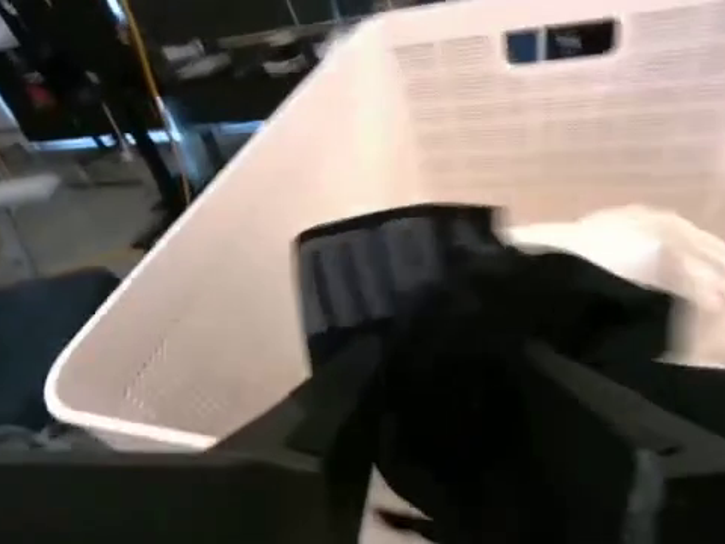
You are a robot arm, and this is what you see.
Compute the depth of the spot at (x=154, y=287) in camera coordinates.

About 19 cm.

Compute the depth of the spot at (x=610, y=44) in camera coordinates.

About 36 cm.

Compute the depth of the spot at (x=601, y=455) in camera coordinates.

About 6 cm.

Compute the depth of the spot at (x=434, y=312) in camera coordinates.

About 10 cm.

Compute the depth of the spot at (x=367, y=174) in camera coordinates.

About 38 cm.

